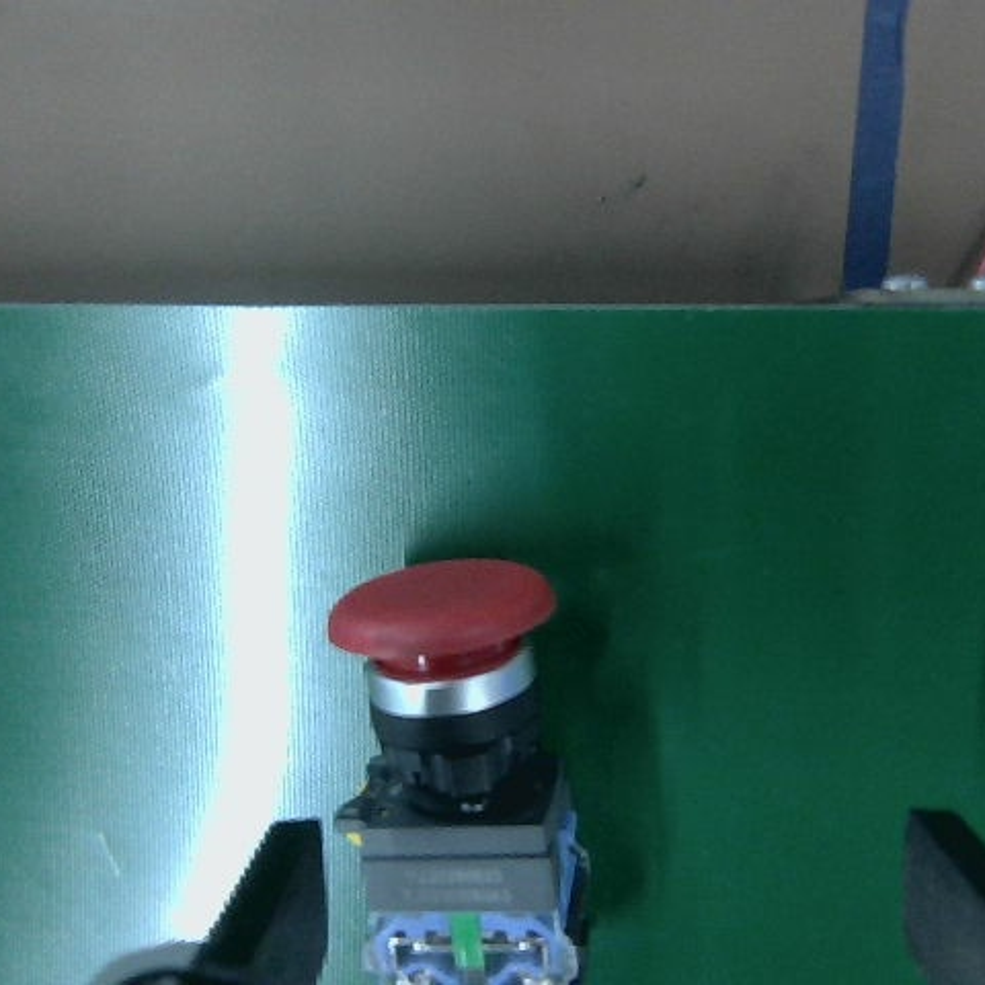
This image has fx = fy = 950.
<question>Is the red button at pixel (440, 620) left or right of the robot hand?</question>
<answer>Left</answer>
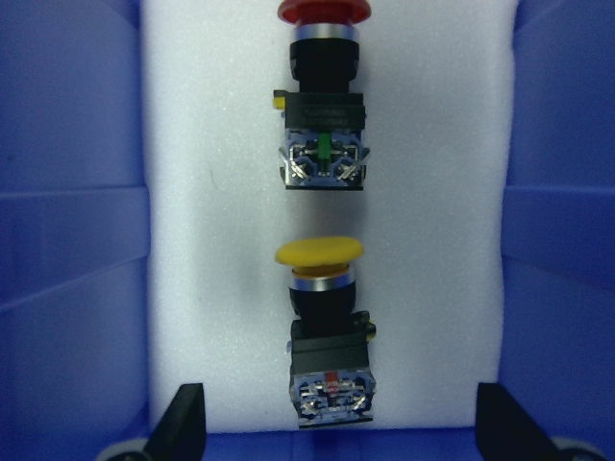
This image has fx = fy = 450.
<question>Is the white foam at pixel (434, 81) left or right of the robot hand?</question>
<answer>Right</answer>
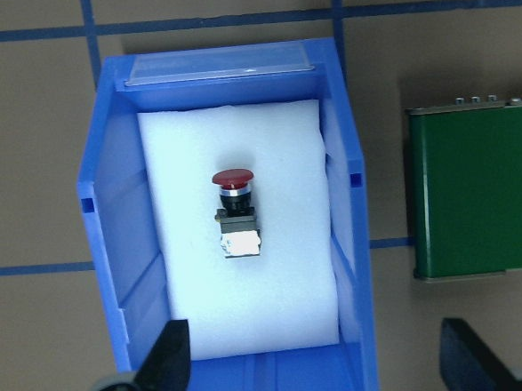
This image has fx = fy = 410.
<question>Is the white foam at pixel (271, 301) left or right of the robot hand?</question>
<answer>Left</answer>
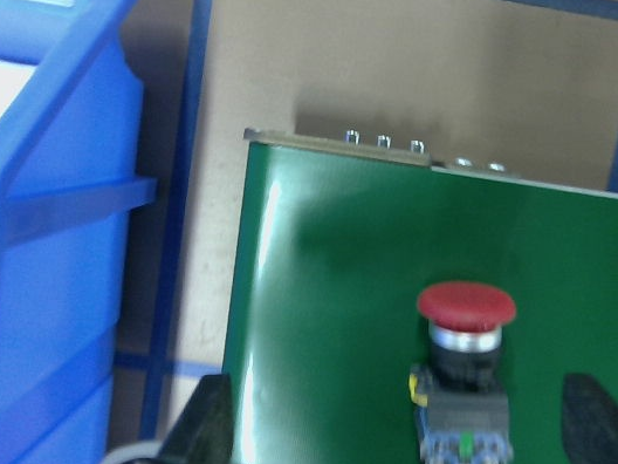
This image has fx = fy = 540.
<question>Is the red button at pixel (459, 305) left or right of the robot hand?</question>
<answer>Right</answer>
